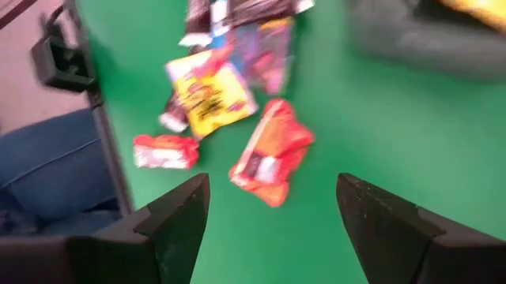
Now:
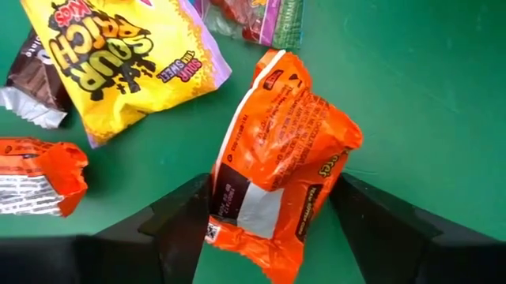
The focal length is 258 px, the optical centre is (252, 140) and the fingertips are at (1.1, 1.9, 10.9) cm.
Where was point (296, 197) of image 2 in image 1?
[286, 163]
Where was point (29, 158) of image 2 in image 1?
[176, 144]
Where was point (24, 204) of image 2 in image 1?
[175, 162]
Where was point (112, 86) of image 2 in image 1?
[207, 114]
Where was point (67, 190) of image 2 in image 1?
[190, 157]
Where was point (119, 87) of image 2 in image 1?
[210, 114]
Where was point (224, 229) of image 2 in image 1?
[249, 181]
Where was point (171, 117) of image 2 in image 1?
[231, 127]
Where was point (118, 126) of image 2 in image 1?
[209, 131]
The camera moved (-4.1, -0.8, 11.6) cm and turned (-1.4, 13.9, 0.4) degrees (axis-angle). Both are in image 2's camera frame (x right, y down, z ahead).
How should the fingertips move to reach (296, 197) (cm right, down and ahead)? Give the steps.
Match in image 1: (286, 163)
Lens distortion: small
Corrected for the turn = (286, 163) rotated by (1.4, -13.9, -0.4) degrees = (223, 157)
Shift in x = 223 - 296 = -73 px
Pixels from centre = 223 - 252 = -29 px
Depth = (focal length * move right - pixels from centre * move ahead) / shift = (258 * (-4.1) - (-29) * 11.6) / (-73) = (-1057.8 - (-336.4)) / (-73) = -721.4 / (-73) = 9.9 cm
Right of the camera = (x - centre x) * depth / focal length = (296 - 252) * 9.9 / 258 = 1.7 cm
Down from the camera = (y - centre y) * depth / focal length = (197 - 140) * 9.9 / 258 = 2.2 cm
From the fingertips = (right, down, depth) - fingertips = (1.7, 2.2, 9.9) - (1.1, 1.9, 10.9) = (0.6, 0.3, -1.0) cm
Would the fingertips close on that exact spot? yes
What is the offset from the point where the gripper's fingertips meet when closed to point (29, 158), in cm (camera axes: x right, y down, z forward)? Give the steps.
Match in image 1: (176, 144)
Lens distortion: small
Corrected for the turn = (176, 144) rotated by (1.4, -13.9, -0.4) degrees = (101, 139)
Shift in x = 101 - 29 = 72 px
Pixels from centre = 101 - 252 = -151 px
Depth = (focal length * move right - pixels from centre * move ahead) / shift = (258 * (-4.1) - (-151) * 11.6) / 72 = (-1057.8 - (-1751.6)) / 72 = 693.8 / 72 = 9.6 cm
Right of the camera = (x - centre x) * depth / focal length = (29 - 252) * 9.6 / 258 = -8.3 cm
Down from the camera = (y - centre y) * depth / focal length = (158 - 140) * 9.6 / 258 = 0.7 cm
From the fingertips = (right, down, depth) - fingertips = (-8.3, 0.7, 9.6) - (1.1, 1.9, 10.9) = (-9.4, -1.2, -1.3) cm
Would the fingertips close on that exact spot? no
